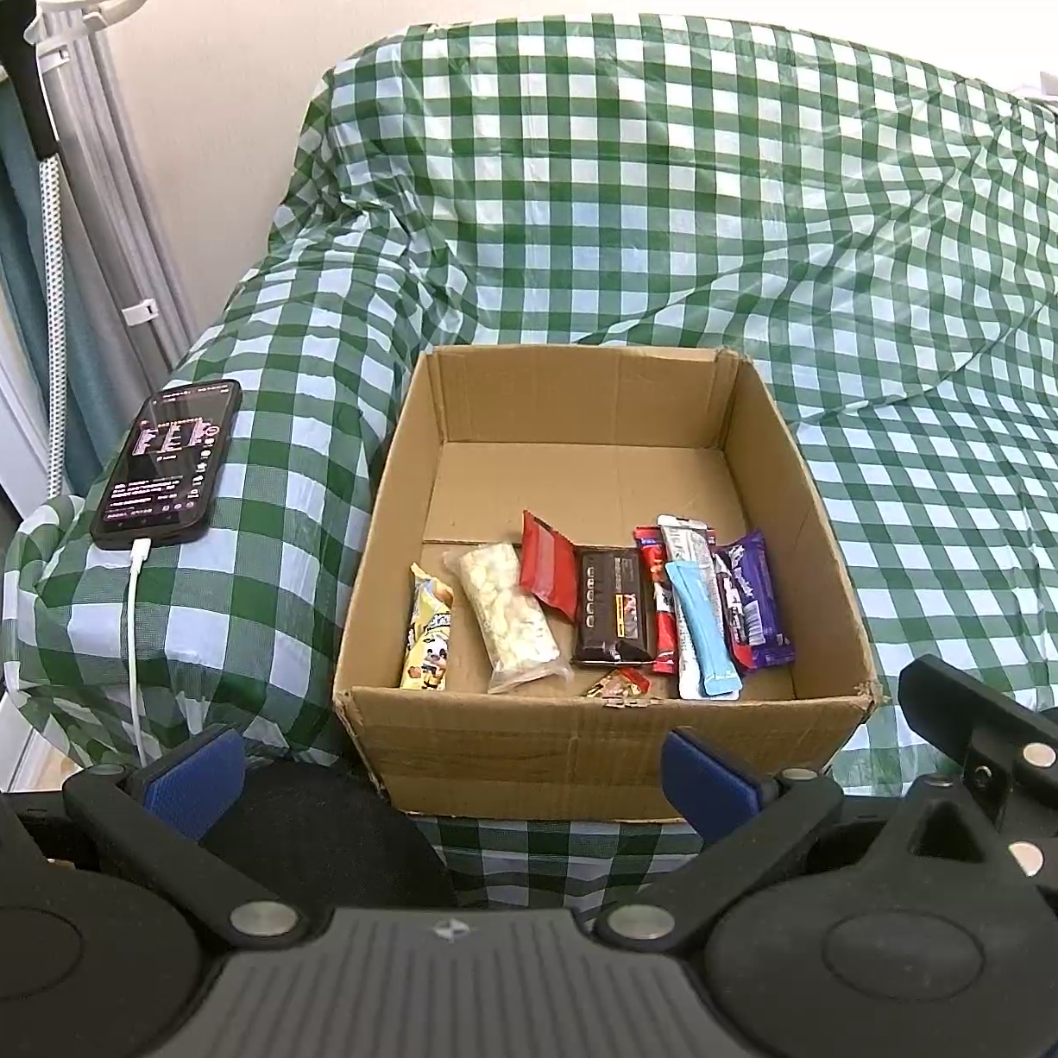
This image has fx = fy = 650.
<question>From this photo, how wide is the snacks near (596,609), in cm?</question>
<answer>5.0 centimeters</answer>
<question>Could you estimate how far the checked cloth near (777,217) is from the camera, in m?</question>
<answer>0.643 meters</answer>
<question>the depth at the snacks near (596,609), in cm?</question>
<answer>44.1 centimeters</answer>
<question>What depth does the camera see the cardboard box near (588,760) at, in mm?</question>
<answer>332 millimeters</answer>
